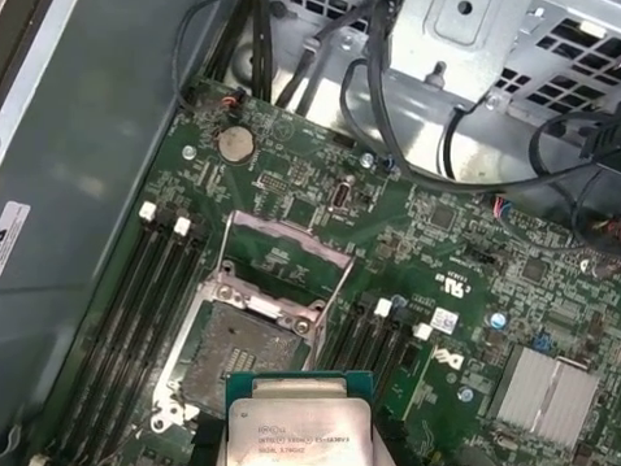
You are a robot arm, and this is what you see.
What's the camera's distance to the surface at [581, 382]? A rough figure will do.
The camera is separated from the surface at [581, 382] by 284 millimeters.

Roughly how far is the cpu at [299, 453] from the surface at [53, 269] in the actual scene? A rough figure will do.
In the real scene, the cpu at [299, 453] and the surface at [53, 269] are separated by 141 millimeters, point to point.

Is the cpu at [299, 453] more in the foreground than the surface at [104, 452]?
Yes.

